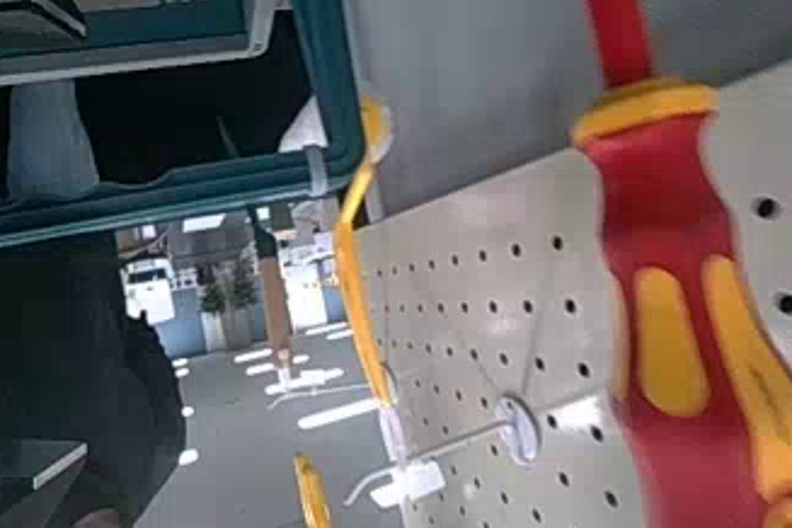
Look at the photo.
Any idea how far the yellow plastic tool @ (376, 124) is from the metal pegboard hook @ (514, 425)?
Close to 176 mm.

